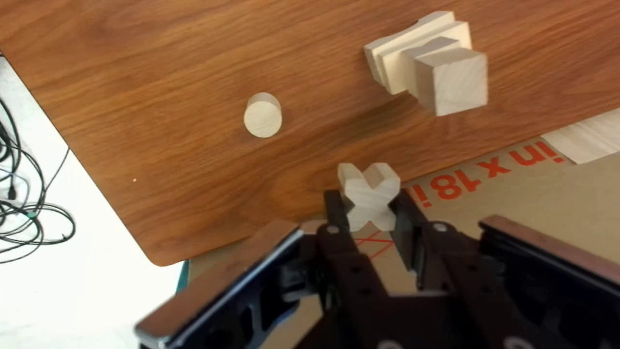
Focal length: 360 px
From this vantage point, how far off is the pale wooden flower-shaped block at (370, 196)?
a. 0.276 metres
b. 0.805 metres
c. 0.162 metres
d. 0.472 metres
c. 0.162 metres
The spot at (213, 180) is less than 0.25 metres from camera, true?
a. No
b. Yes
a. No
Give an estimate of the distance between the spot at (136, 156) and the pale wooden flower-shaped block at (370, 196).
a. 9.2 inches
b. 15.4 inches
a. 9.2 inches
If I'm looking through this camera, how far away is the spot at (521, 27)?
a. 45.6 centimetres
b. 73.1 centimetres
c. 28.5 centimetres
c. 28.5 centimetres
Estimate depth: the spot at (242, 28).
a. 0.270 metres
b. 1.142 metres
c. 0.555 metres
a. 0.270 metres
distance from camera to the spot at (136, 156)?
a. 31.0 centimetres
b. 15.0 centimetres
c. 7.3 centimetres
a. 31.0 centimetres
